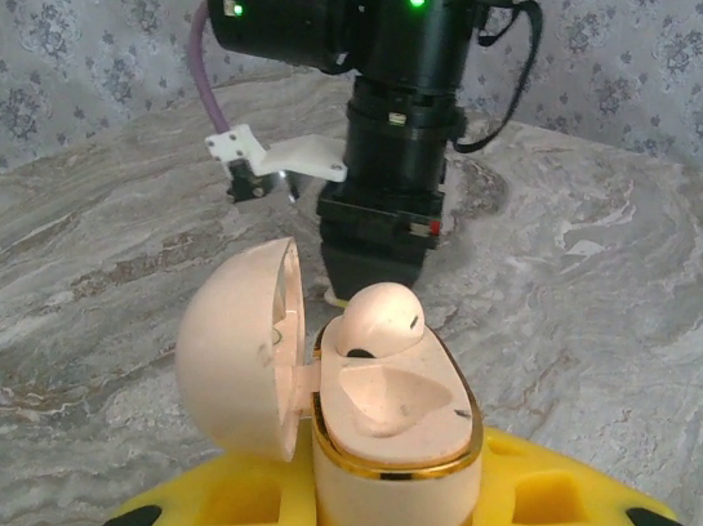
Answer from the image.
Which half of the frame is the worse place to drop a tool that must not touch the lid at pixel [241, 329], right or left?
Left.
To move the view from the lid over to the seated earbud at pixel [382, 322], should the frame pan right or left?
Right.
